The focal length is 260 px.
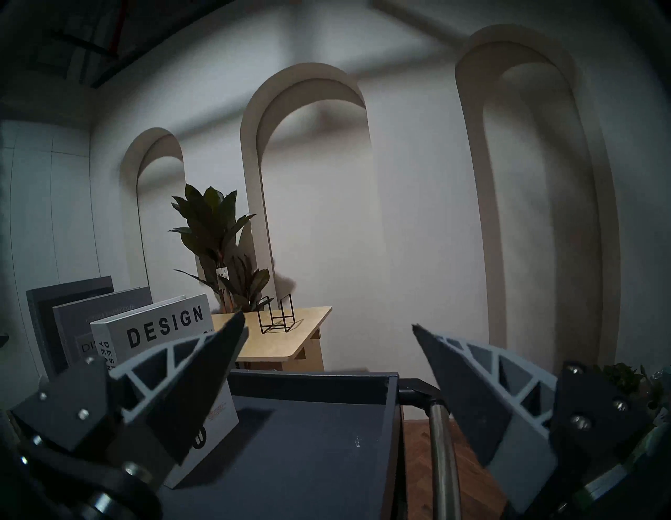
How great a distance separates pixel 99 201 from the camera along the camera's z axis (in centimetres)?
195.3

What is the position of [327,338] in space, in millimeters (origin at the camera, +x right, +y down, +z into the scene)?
(-33, 539, 1720)

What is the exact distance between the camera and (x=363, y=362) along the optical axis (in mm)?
1663

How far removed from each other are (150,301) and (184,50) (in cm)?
220.7

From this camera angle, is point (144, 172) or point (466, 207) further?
point (144, 172)

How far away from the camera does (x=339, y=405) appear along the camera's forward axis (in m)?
0.402

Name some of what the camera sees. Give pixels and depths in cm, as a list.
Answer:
- white book [163, 327]: 29.6 cm

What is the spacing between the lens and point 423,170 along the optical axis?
1.286 m

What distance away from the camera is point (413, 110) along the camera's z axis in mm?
1268

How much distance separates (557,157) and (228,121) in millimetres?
2012

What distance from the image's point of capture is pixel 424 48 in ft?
3.979

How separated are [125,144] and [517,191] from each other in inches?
112.83

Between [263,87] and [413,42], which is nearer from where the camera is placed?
[413,42]

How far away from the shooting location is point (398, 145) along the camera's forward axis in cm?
130.8

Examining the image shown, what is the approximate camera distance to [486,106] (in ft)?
4.346

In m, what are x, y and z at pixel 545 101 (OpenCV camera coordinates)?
(1.260, -0.935, 1.215)

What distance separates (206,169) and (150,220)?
34.70 inches
